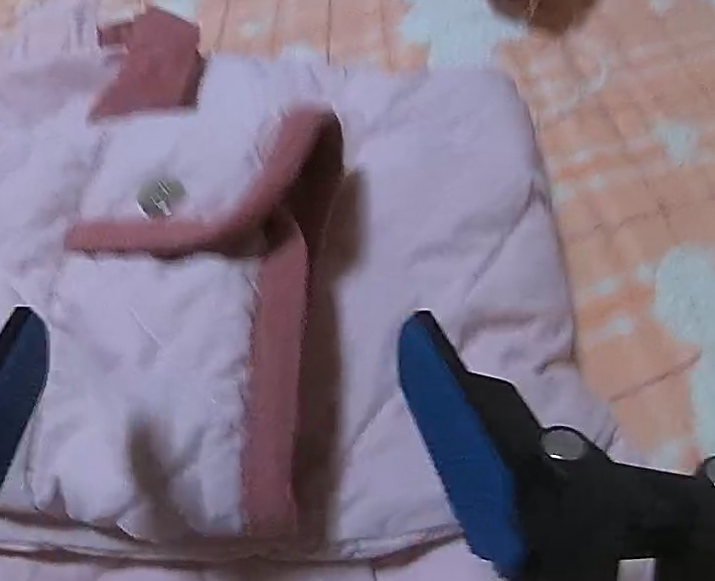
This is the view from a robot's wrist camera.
### Estimate the true distance between pixel (71, 382) and pixel (445, 86). Measure in cm. Just the number.
19.3

### Is pixel (71, 382) farther from the camera than pixel (445, 86), or is it the other way around?
pixel (445, 86)

### How far from the camera would you say pixel (443, 299) is? Measure in cm. Just the number.
19.5

### For this image, determine the depth of pixel (178, 28). Measure in cm. Just the number.
31.9

